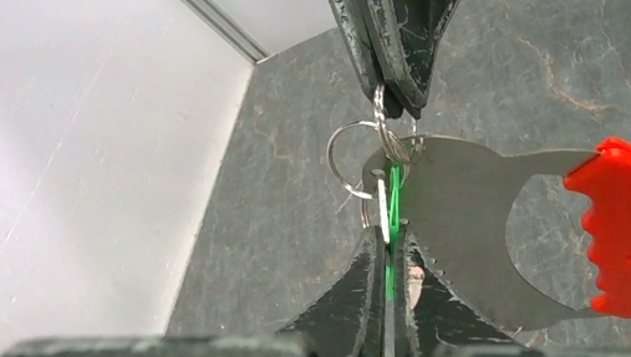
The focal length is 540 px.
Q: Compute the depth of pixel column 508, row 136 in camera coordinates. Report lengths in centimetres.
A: 60 centimetres
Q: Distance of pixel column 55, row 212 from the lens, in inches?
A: 31 inches
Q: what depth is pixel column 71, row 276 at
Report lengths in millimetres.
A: 790 millimetres
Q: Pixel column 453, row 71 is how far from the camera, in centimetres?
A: 71 centimetres
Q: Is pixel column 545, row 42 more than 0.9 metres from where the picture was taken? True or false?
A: false
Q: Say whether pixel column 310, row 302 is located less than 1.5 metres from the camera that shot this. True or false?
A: true
